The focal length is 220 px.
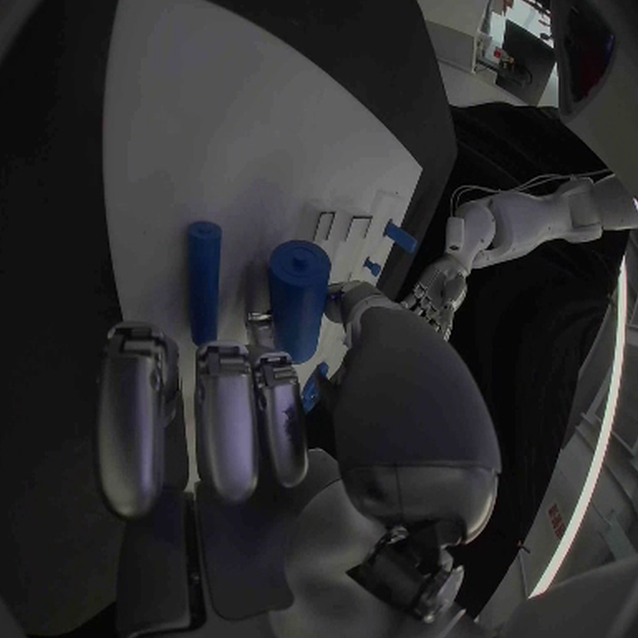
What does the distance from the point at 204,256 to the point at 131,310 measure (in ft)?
0.127

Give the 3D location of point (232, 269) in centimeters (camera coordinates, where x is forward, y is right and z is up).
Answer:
(11.6, -4.7, 2.2)

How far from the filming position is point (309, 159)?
0.394 feet

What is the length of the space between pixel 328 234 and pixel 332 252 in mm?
15

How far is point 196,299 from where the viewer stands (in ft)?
0.301

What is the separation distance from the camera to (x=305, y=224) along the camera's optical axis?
0.148 metres

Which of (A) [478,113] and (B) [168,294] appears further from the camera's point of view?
(A) [478,113]

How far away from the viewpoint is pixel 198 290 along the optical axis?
0.293 ft

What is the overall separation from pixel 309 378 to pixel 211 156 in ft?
0.952

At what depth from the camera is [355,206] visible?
192mm

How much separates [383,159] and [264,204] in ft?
0.479

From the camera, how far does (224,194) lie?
0.292ft

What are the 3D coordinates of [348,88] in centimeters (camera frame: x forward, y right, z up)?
(11.3, 2.0, 11.7)

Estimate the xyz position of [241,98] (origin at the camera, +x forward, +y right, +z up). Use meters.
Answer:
(0.070, -0.031, 0.072)

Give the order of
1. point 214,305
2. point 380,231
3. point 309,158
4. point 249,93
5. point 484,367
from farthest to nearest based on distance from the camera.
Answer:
point 484,367, point 380,231, point 309,158, point 214,305, point 249,93

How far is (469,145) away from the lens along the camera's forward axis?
3.210 feet

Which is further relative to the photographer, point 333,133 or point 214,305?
point 333,133

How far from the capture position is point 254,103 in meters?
0.076

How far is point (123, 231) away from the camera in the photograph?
5.9 centimetres

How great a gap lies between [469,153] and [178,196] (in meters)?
1.468

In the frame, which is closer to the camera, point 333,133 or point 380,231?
point 333,133

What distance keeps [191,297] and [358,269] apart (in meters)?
0.208

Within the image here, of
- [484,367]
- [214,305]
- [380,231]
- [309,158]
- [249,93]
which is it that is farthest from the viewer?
[484,367]
